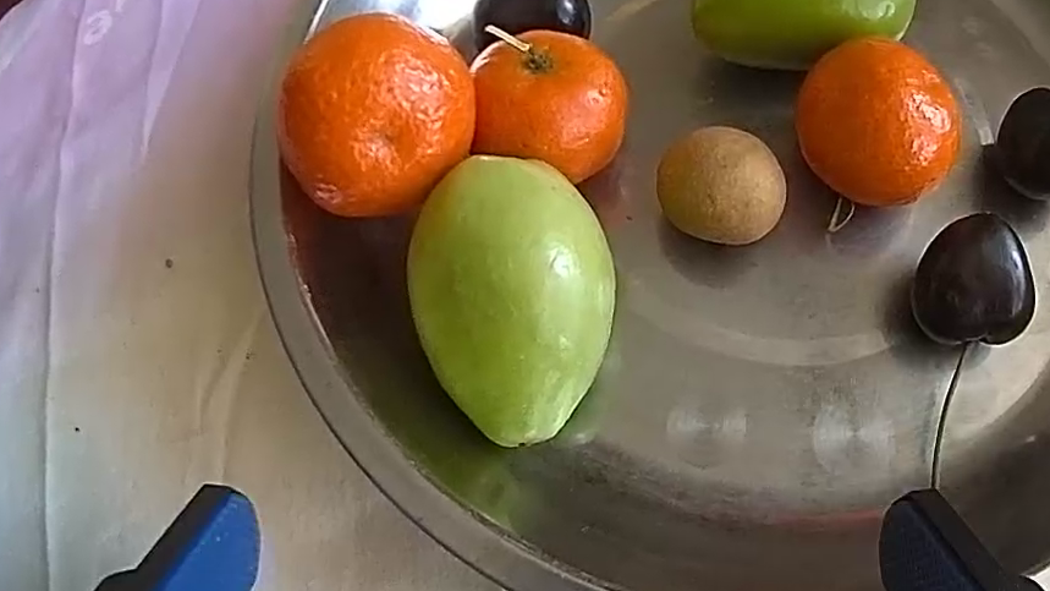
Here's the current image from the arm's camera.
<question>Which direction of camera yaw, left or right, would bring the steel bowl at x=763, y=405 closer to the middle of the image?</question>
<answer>right</answer>
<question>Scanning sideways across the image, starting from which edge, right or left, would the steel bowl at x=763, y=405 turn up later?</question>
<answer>left</answer>
